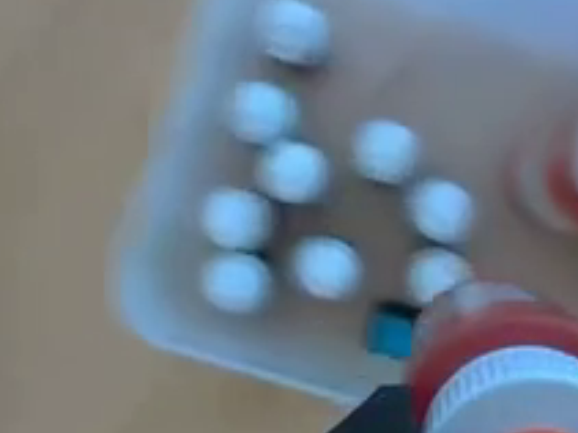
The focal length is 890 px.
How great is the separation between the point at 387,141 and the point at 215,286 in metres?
0.06

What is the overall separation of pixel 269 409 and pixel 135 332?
0.05 m

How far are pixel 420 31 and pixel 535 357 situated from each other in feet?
0.71

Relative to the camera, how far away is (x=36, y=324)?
0.30m

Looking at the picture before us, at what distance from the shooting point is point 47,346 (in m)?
0.30

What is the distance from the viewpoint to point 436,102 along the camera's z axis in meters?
0.29

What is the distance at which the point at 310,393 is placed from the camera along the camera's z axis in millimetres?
297

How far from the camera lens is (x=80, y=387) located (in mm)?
303

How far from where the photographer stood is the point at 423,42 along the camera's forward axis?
29.6cm

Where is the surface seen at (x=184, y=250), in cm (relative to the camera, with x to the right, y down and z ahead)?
(-3.3, 1.2, 30.0)

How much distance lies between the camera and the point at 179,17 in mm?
302

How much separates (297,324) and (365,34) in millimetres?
99

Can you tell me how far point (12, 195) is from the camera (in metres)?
0.30

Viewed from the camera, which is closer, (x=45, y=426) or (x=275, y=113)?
(x=275, y=113)

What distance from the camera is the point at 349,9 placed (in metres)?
0.30

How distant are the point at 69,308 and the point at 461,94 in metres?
0.15

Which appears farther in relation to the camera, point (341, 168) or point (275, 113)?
point (341, 168)

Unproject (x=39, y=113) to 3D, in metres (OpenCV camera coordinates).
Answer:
(-0.079, -0.033, 0.305)

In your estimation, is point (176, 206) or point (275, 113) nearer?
point (275, 113)

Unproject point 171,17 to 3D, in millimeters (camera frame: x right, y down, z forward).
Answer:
(-37, -64, 302)

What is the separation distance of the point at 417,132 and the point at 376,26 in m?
0.04
